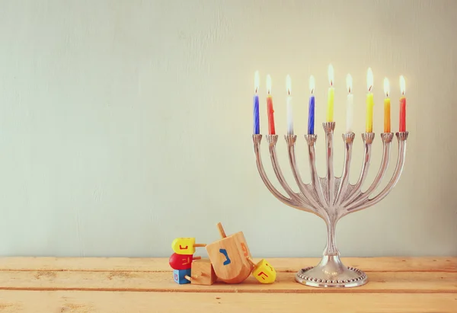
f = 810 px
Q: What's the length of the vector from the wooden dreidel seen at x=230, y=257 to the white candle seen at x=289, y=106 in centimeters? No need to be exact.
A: 22 cm.
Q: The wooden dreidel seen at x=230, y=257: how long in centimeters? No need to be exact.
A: 8 cm.
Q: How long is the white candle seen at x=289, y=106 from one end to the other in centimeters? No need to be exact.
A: 8 cm.
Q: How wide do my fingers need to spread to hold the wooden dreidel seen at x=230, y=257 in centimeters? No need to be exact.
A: 5 cm.
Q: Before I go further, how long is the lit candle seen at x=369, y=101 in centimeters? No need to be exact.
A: 9 cm.
